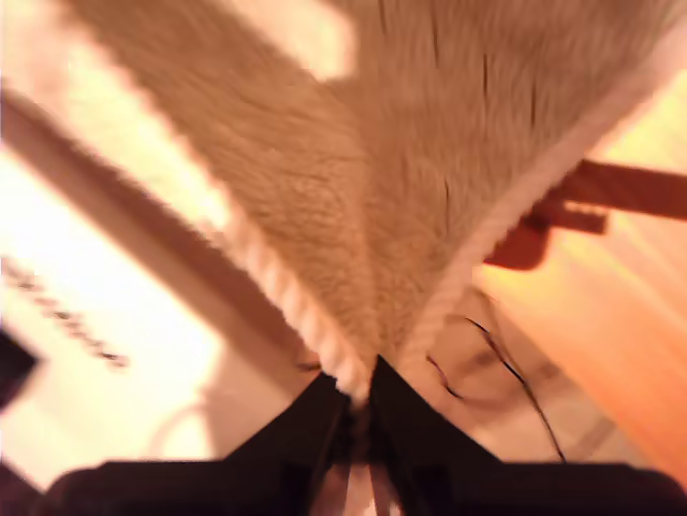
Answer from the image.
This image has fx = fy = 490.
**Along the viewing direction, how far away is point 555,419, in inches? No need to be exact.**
8 inches

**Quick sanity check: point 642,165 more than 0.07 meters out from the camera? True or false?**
true

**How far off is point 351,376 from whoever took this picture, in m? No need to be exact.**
0.11 meters

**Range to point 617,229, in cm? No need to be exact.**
16 centimeters

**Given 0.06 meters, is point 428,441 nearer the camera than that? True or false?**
false

